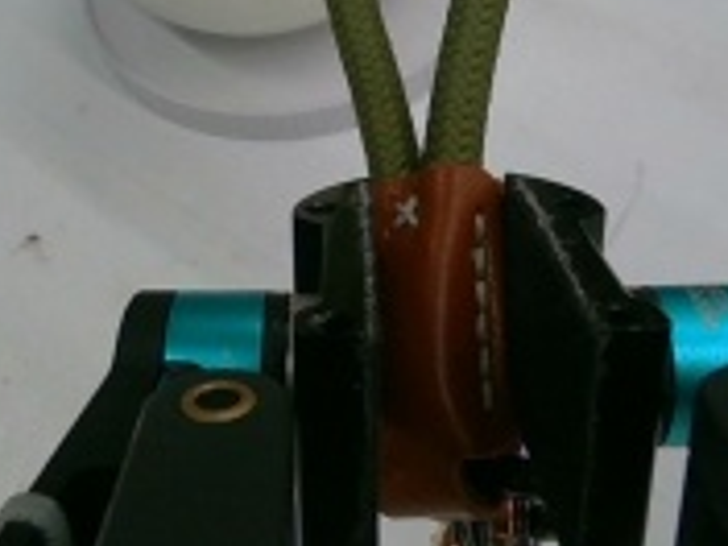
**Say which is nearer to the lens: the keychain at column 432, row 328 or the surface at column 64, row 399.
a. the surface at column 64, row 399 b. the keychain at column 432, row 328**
b

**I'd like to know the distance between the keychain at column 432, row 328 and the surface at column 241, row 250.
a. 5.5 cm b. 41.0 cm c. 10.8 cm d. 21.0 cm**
d

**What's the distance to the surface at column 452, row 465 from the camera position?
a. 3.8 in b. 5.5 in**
a

